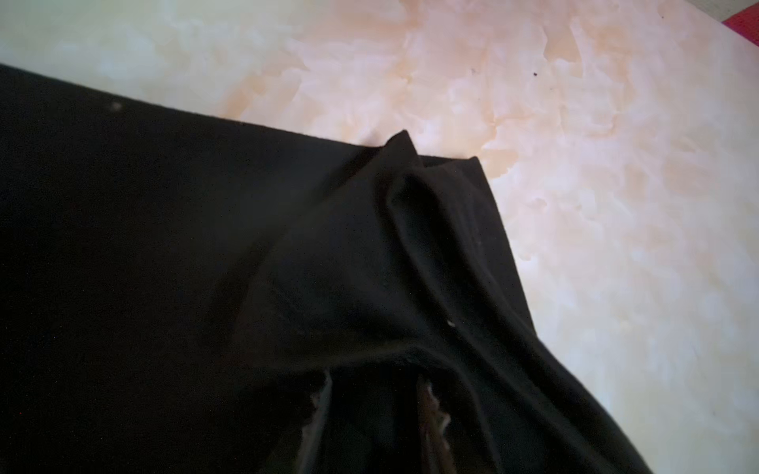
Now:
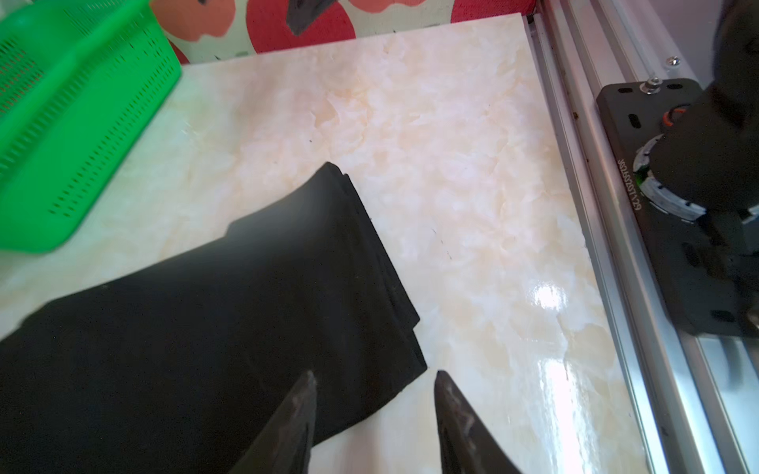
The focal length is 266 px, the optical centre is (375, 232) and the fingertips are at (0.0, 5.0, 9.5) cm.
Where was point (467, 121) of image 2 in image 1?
[755, 203]
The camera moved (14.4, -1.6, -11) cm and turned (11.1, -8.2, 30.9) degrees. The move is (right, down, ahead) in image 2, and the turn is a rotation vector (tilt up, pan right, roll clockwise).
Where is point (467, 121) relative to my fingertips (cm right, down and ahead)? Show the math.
Same point in image 1: (755, 203)
Lens distortion: small
Without the rotation = (755, 203) rotated by (-11.1, 8.2, -30.9) degrees = (783, 22)
Shift in x = 783 - 467 = 316 px
Pixels from centre = 783 - 375 = 408 px
Depth = (focal length * move right - pixels from centre * move ahead) / shift = (266 * 14.4 - 408 * (-11)) / 316 = (3830.4 - (-4488)) / 316 = 8318.4 / 316 = 26.3 cm
Right of the camera: about 9.2 cm
Down from the camera: about -10.3 cm
From the fingertips = (right, down, depth) - fingertips = (9.2, -10.3, 26.3) - (0.0, 5.0, 9.5) = (9.2, -15.3, 16.8) cm
Between the fingers? no
